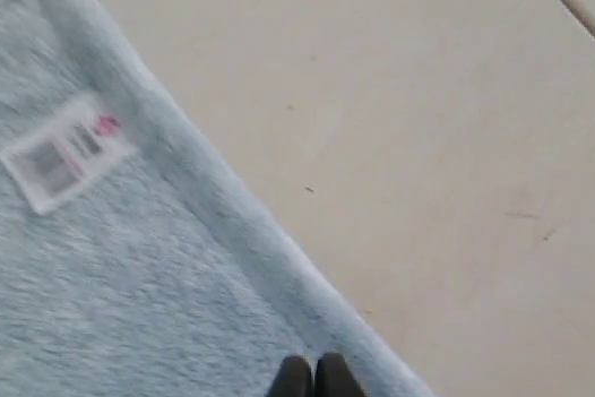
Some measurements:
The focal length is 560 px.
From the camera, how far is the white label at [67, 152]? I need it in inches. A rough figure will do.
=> 10
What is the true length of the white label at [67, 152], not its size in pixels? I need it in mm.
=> 52
